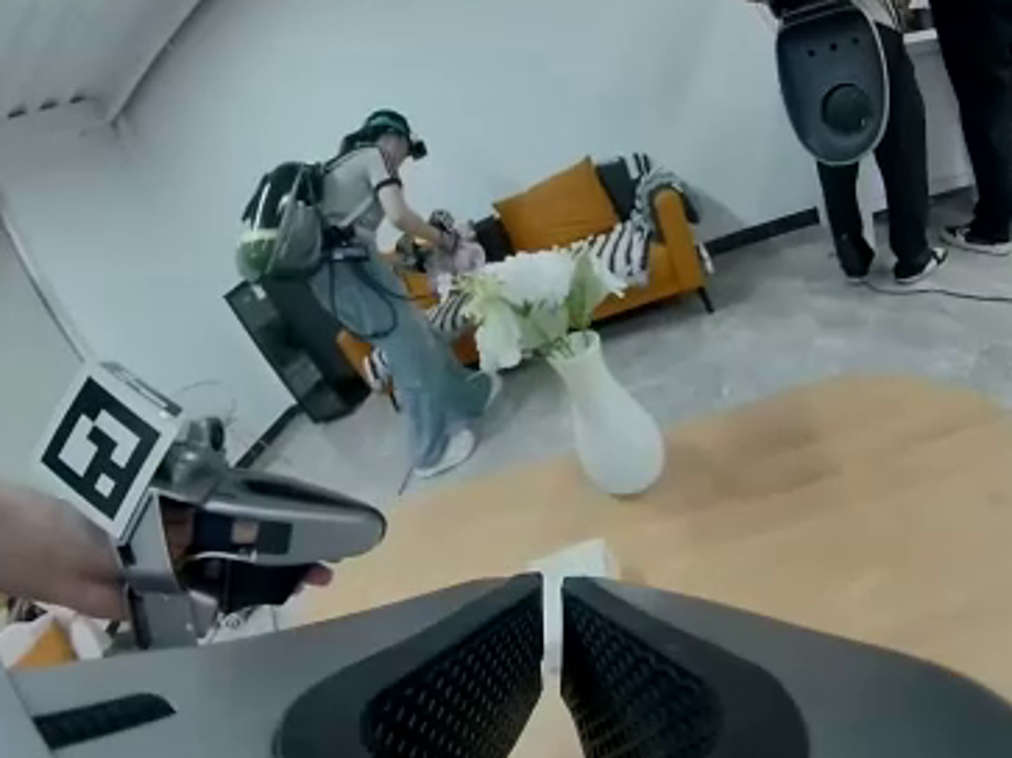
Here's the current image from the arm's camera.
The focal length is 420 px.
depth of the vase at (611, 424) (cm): 45
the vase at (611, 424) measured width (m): 0.08
